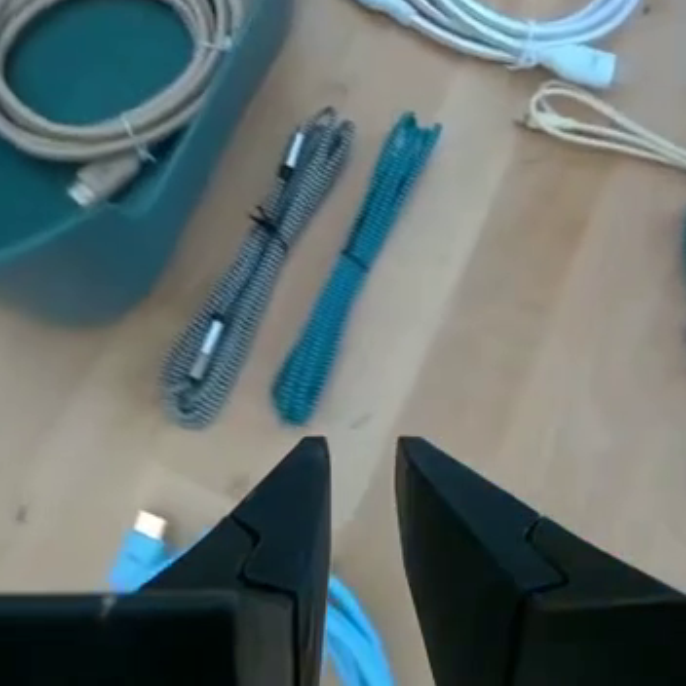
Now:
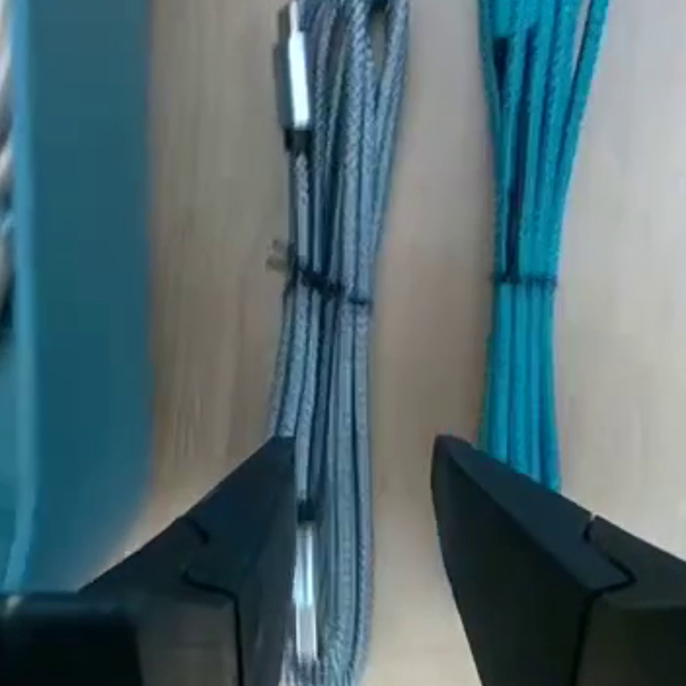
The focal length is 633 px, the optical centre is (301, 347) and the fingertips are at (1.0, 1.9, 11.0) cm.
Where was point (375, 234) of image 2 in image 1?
[300, 223]
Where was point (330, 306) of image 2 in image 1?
[271, 242]
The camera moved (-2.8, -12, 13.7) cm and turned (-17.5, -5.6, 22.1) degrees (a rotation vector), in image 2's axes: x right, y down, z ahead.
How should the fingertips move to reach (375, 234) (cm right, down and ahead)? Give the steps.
Match in image 1: (300, 223)
Lens distortion: small
Corrected for the turn = (300, 223) rotated by (17.5, 5.6, -22.1) degrees = (272, 6)
Parallax in y = 6 - 234 = -228 px
Pixels from centre = 6 - 347 = -341 px
Depth = (focal length × move down - pixels from centre × move ahead) / parallax = (633 × (-12) - (-341) × 13.7) / (-228) = (-7596 - (-4671.7)) / (-228) = -2924.3 / (-228) = 12.8 cm
Right of the camera = (x - centre x) × depth / focal length = (375 - 301) × 12.8 / 633 = 1.5 cm
Down from the camera = (y - centre y) × depth / focal length = (234 - 347) × 12.8 / 633 = -2.3 cm
From the fingertips = (right, down, depth) - fingertips = (1.5, -2.3, 12.8) - (1.0, 1.9, 11.0) = (0.5, -4.2, 1.8) cm
Between the fingers? no
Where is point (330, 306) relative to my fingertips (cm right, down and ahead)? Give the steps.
Match in image 1: (271, 242)
Lens distortion: small
Corrected for the turn = (271, 242) rotated by (17.5, 5.6, -22.1) degrees = (251, 41)
Parallax in y = 41 - 306 = -265 px
Pixels from centre = 41 - 347 = -306 px
Depth = (focal length × move down - pixels from centre × move ahead) / parallax = (633 × (-12) - (-306) × 13.7) / (-265) = (-7596 - (-4192.2)) / (-265) = -3403.8 / (-265) = 12.8 cm
Right of the camera = (x - centre x) × depth / focal length = (330 - 301) × 12.8 / 633 = 0.6 cm
Down from the camera = (y - centre y) × depth / focal length = (306 - 347) × 12.8 / 633 = -0.8 cm
From the fingertips = (right, down, depth) - fingertips = (0.6, -0.8, 12.8) - (1.0, 1.9, 11.0) = (-0.4, -2.7, 1.8) cm
Between the fingers? no
